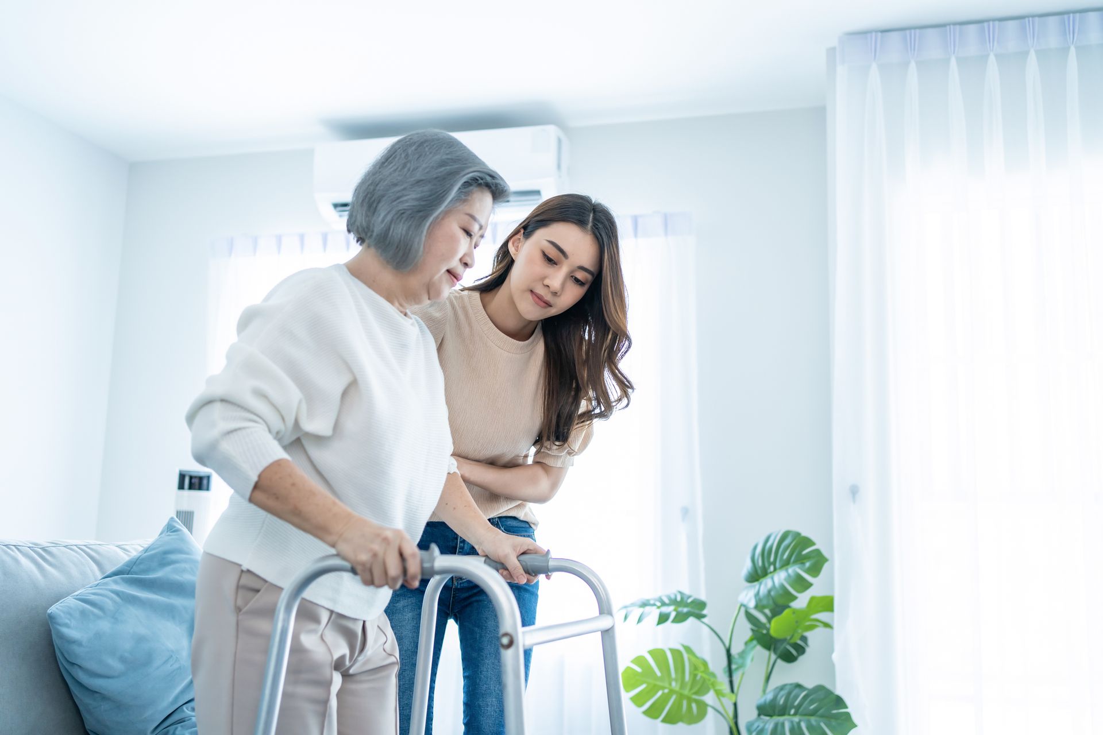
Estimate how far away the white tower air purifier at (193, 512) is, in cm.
284.2
